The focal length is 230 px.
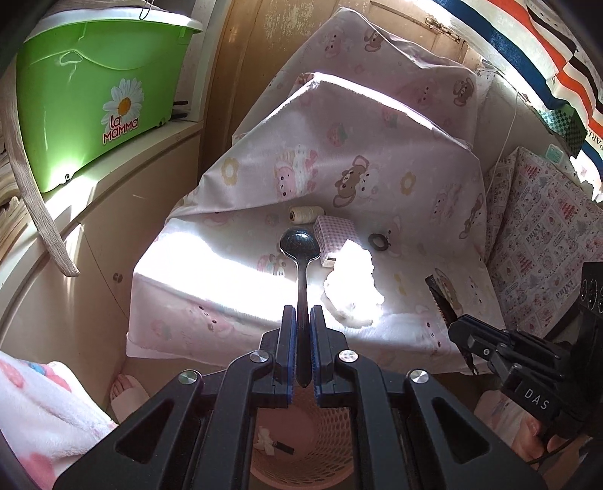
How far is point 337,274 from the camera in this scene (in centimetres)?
24.2

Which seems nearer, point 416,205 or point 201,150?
point 416,205

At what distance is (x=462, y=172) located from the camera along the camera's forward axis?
0.302m

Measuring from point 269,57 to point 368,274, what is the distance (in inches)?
27.18

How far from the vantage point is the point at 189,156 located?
53.7 centimetres

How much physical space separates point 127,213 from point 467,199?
636 mm

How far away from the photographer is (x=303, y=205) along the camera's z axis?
1.091 ft

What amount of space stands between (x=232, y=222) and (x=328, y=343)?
23.7 centimetres

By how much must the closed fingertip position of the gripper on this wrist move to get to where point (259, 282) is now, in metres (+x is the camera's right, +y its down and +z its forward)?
(-0.042, -0.003, 0.105)

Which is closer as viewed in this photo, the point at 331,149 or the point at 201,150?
the point at 331,149

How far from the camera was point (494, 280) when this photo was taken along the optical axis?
0.439m

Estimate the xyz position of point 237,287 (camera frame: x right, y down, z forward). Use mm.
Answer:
(-62, 35, 224)

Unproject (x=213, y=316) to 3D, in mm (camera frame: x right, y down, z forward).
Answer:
(-88, 65, 217)

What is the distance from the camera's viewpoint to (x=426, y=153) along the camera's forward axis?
0.939 feet

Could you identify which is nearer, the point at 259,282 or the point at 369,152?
the point at 259,282

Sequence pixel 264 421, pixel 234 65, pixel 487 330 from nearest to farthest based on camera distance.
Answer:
pixel 487 330, pixel 264 421, pixel 234 65

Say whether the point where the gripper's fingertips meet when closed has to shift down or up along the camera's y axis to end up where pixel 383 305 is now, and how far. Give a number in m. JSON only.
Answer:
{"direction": "down", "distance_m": 0.029}

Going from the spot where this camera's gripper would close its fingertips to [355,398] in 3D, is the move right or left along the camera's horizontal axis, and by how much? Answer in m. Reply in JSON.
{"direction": "right", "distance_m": 0.018}

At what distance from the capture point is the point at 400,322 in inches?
9.75

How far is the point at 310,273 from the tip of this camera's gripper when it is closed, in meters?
0.136

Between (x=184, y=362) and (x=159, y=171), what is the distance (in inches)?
18.61

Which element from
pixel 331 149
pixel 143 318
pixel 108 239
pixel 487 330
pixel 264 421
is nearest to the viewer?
pixel 487 330

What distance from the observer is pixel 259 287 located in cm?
23.1

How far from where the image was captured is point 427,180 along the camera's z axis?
1.033 feet

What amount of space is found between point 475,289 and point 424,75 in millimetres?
470

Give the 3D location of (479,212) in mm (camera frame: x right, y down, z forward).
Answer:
(357, -79, 356)

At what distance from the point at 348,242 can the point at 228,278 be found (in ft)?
0.439
